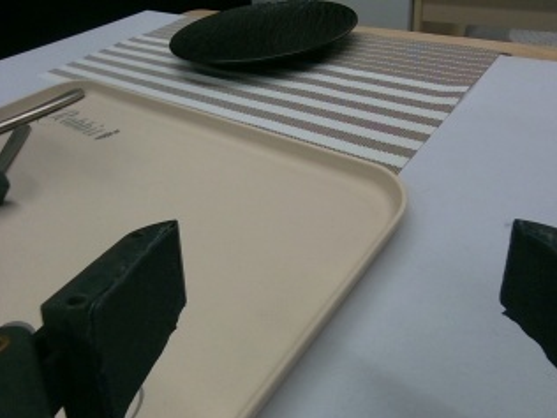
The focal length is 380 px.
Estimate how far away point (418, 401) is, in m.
0.139
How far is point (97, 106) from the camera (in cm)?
35.8
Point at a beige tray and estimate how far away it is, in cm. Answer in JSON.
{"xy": [286, 209], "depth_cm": 22.2}
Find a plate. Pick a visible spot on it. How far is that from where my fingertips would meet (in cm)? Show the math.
Where the fingertips would meet: pixel (339, 233), depth: about 11.2 cm
Plate: pixel (259, 32), depth: about 45.1 cm
Forward = object depth - fingertip depth = 45.1 - 11.2 = 33.9 cm
Right of the fingertips: about -6.7 cm
Down from the fingertips: about -21.7 cm
Distance = sqrt(forward^2 + right^2 + down^2) = sqrt(33.9^2 + (-6.7)^2 + (-21.7)^2) = 40.8 cm
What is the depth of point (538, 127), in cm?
26.2
